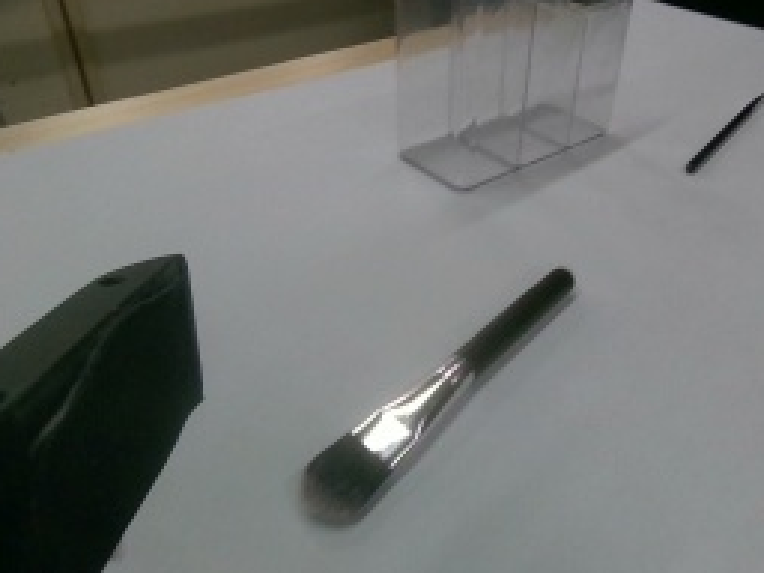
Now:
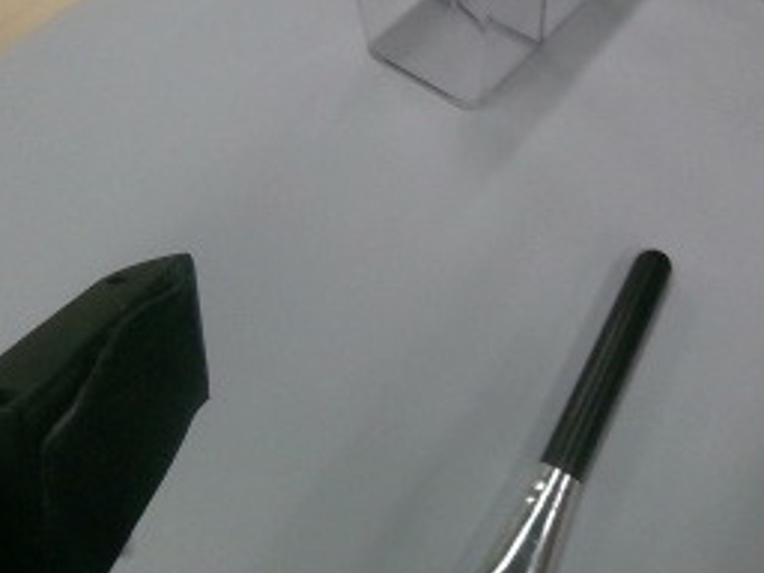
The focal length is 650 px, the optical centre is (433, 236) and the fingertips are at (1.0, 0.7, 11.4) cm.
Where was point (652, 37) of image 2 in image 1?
[600, 179]
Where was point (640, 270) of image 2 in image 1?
[549, 276]
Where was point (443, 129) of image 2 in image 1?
[438, 202]
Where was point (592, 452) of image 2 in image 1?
[488, 366]
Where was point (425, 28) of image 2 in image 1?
[441, 149]
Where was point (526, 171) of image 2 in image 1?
[490, 229]
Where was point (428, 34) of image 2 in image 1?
[442, 152]
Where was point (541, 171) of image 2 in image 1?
[500, 230]
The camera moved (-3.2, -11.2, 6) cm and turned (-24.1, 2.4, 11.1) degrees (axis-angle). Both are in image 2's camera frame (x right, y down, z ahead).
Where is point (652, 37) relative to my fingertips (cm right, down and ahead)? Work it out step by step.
In image 1: (600, 179)
Lens distortion: small
With the camera's turn undone = (600, 179) rotated by (24.1, -2.4, -11.1) degrees = (549, -157)
Parallax in y = -157 - 37 = -194 px
Pixels from centre = -157 - 236 = -393 px
Depth = (focal length · move down - pixels from centre · move ahead) / parallax = (650 · (-11.2) - (-393) · 6) / (-194) = (-7280 - (-2358)) / (-194) = -4922 / (-194) = 25.4 cm
Right of the camera = (x - centre x) · depth / focal length = (652 - 433) · 25.4 / 650 = 8.6 cm
Down from the camera = (y - centre y) · depth / focal length = (37 - 236) · 25.4 / 650 = -7.8 cm
From the fingertips = (right, down, depth) - fingertips = (8.6, -7.8, 25.4) - (1.0, 0.7, 11.4) = (7.6, -8.5, 14.0) cm
Would the fingertips close on that exact spot? no
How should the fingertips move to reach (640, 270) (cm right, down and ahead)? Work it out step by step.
In image 1: (549, 276)
Lens distortion: small
With the camera's turn undone = (549, 276) rotated by (24.1, -2.4, -11.1) degrees = (506, -28)
Parallax in y = -28 - 270 = -298 px
Pixels from centre = -28 - 236 = -264 px
Depth = (focal length · move down - pixels from centre · move ahead) / parallax = (650 · (-11.2) - (-264) · 6) / (-298) = (-7280 - (-1584)) / (-298) = -5696 / (-298) = 19.1 cm
Right of the camera = (x - centre x) · depth / focal length = (640 - 433) · 19.1 / 650 = 6.1 cm
Down from the camera = (y - centre y) · depth / focal length = (270 - 236) · 19.1 / 650 = 1.0 cm
From the fingertips = (right, down, depth) - fingertips = (6.1, 1.0, 19.1) - (1.0, 0.7, 11.4) = (5.1, 0.3, 7.7) cm
Would the fingertips close on that exact spot? no
